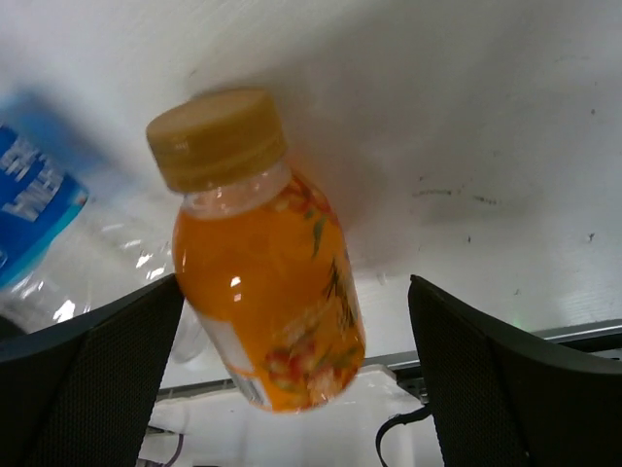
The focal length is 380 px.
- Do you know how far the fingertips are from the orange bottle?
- Approx. 3 cm.
